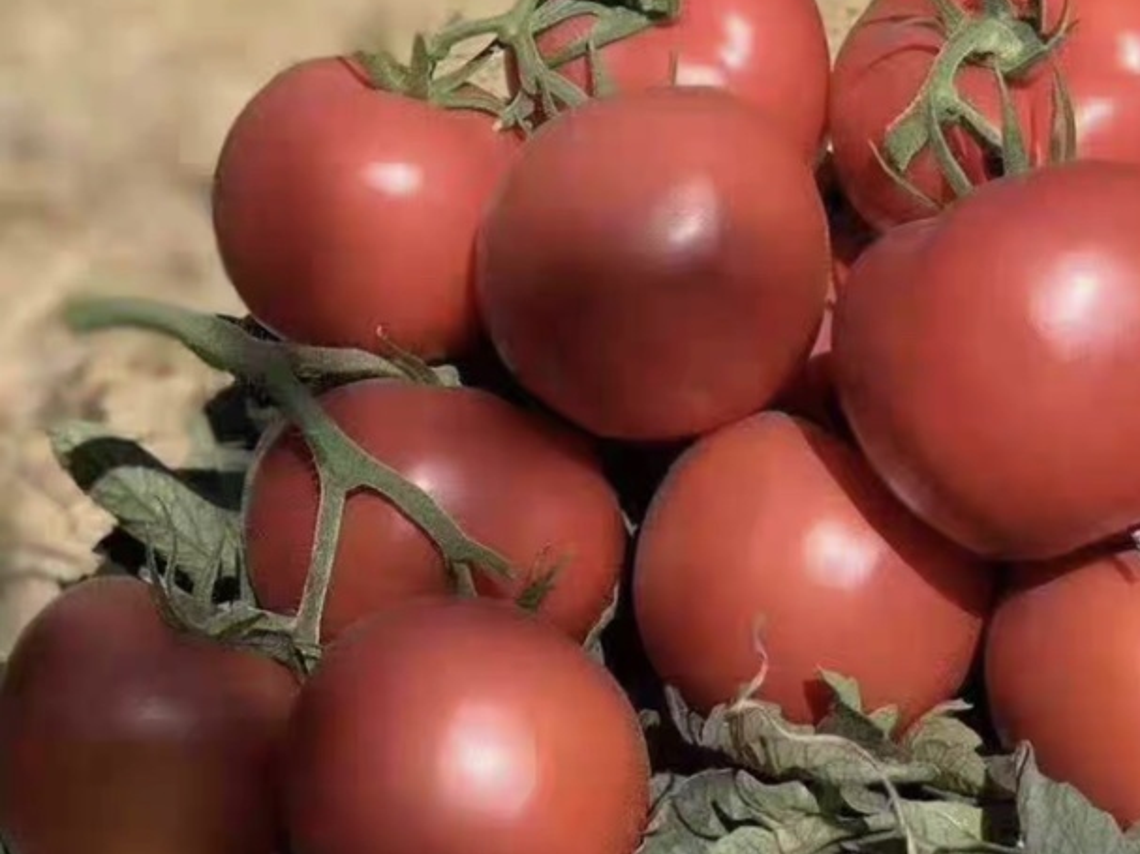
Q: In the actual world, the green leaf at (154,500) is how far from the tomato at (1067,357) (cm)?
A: 20.0
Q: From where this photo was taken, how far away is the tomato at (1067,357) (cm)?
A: 59.5
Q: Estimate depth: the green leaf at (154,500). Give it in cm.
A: 68.2
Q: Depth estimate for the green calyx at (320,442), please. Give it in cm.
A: 62.7
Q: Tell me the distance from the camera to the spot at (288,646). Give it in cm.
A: 63.0
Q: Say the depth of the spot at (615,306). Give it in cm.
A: 62.5
